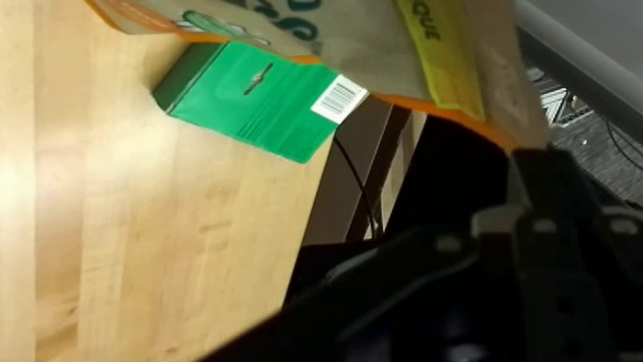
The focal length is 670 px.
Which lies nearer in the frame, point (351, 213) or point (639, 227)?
point (639, 227)

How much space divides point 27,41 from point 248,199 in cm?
21.4

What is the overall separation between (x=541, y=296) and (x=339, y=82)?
35.4 cm

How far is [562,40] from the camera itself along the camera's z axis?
117.4 centimetres

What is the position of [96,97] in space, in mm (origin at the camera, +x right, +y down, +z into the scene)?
(-117, -45, 375)

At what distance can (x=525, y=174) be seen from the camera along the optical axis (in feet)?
0.485

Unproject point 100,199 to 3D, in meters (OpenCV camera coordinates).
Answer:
(-0.129, 0.010, 0.428)

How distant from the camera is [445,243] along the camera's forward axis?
4.60 inches

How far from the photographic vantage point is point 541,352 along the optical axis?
0.279ft

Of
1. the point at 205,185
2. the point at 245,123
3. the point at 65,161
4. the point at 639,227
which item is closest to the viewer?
the point at 639,227

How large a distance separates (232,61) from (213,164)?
10.2 cm

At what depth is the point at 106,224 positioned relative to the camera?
44.5 cm

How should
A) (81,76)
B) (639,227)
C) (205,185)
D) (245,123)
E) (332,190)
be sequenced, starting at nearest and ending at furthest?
(639,227) → (81,76) → (245,123) → (205,185) → (332,190)

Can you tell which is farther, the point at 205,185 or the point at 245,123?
the point at 205,185

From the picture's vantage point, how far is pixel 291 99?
0.427 metres

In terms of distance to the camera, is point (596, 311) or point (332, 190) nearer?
point (596, 311)

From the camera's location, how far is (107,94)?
37.7 cm

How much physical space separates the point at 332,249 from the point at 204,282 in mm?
807

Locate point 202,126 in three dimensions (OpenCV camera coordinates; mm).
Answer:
(-67, -32, 401)

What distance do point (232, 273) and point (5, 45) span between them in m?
0.284

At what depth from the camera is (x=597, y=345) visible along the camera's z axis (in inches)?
3.38

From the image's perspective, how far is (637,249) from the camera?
11.4 cm

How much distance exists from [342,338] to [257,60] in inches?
12.13
